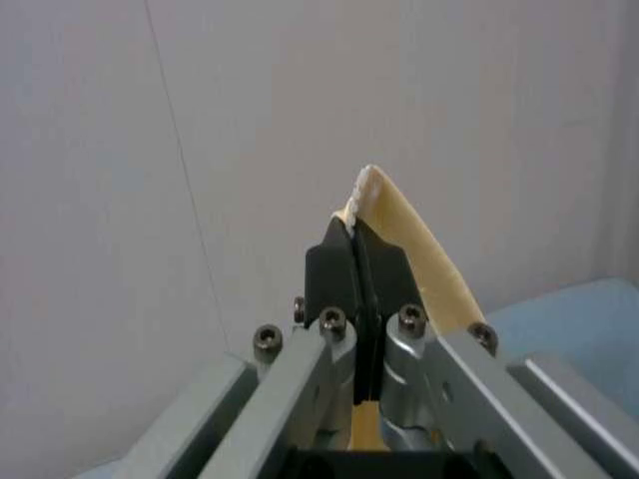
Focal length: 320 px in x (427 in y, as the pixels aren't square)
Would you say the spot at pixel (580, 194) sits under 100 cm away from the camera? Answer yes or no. Yes.
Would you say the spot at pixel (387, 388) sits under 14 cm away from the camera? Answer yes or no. Yes.
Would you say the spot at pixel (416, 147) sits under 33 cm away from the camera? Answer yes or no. No.
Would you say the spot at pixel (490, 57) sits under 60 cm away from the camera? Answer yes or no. Yes.
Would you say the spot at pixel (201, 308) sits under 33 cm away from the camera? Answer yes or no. No.
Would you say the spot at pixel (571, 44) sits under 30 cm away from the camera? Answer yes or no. No.
